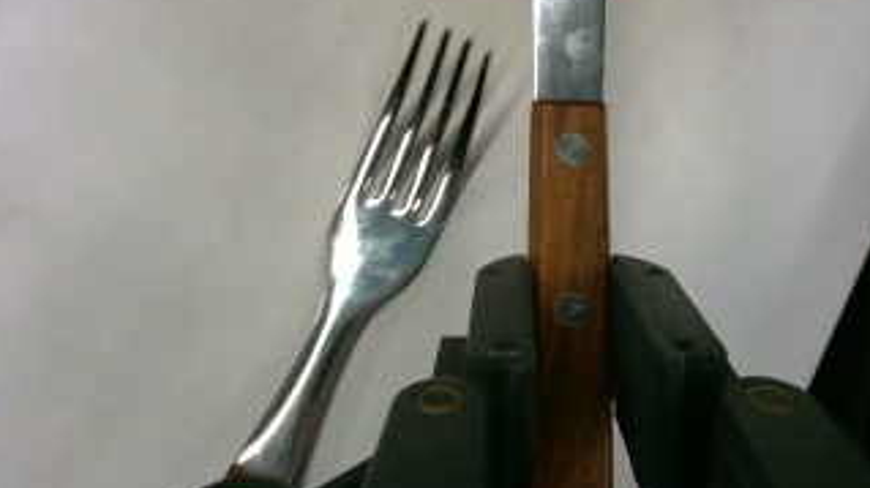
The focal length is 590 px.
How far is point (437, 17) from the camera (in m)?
0.149
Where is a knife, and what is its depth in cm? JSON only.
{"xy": [568, 194], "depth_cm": 8.9}
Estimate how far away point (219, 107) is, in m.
0.142
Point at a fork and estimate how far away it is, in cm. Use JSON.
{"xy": [383, 230], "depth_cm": 14.1}
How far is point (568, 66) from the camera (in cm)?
9.1
